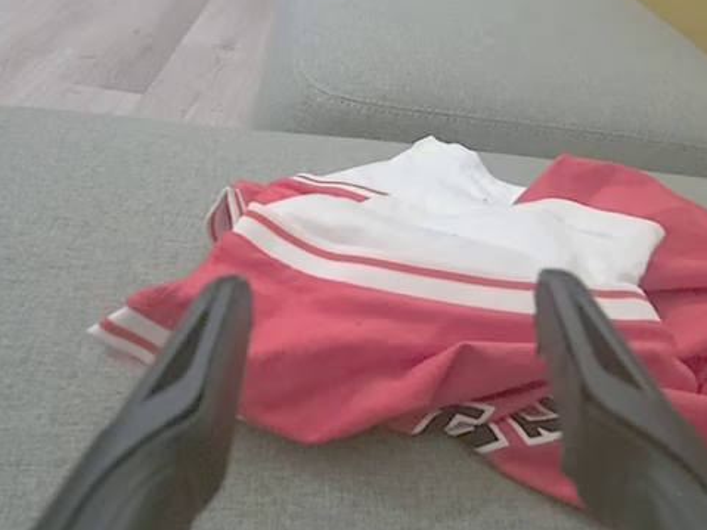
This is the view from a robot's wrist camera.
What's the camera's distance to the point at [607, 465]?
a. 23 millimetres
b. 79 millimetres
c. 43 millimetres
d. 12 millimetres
b
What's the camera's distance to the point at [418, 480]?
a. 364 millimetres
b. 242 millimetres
b
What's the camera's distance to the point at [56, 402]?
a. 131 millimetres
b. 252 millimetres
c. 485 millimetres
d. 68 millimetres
b
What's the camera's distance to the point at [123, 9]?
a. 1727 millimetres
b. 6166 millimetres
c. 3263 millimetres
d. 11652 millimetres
a
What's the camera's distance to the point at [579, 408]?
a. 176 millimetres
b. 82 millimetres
b
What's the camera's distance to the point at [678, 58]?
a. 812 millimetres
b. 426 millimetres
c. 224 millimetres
a
